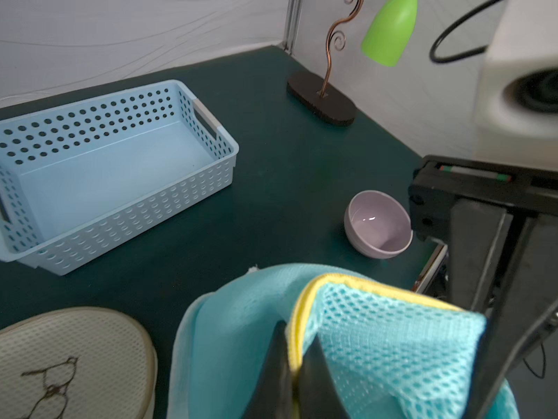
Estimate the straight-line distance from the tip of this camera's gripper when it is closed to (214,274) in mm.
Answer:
289

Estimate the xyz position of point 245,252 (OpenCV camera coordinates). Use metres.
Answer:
(-0.053, 0.064, 0.388)

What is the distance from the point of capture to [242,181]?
459 millimetres

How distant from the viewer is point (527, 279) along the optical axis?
0.289 ft

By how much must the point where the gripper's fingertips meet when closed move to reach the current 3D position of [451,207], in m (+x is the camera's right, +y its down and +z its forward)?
(0.095, -0.049, 0.035)

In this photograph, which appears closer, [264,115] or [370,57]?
[370,57]

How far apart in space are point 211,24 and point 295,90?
0.273m

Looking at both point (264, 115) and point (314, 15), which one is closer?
point (264, 115)

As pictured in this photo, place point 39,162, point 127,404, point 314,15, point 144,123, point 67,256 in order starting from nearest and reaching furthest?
point 127,404
point 67,256
point 39,162
point 144,123
point 314,15

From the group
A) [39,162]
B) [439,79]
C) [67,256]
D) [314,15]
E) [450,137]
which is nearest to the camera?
[67,256]

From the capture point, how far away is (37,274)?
333 mm

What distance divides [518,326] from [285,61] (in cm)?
78.1

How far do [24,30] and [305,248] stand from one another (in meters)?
0.606

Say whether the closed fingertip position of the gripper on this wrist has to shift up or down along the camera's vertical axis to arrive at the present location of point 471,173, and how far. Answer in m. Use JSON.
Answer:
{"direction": "up", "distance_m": 0.067}

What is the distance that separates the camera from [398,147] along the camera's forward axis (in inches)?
23.14

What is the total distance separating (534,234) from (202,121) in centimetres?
52.3

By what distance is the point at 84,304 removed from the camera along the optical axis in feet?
1.063

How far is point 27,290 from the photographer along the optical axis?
1.061 ft

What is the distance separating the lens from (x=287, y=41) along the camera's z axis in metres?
0.779

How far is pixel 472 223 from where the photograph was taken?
109 mm

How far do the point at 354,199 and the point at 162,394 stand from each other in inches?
14.30

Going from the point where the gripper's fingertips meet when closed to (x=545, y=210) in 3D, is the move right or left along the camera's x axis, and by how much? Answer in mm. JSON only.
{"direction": "right", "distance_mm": 111}

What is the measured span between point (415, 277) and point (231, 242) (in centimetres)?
33.0

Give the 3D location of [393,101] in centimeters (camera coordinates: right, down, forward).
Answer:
(31.7, -28.0, 61.9)

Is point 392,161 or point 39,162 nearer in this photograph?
point 39,162

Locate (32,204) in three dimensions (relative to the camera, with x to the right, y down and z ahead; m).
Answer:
(-0.365, -0.008, 0.376)

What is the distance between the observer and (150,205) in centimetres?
34.3
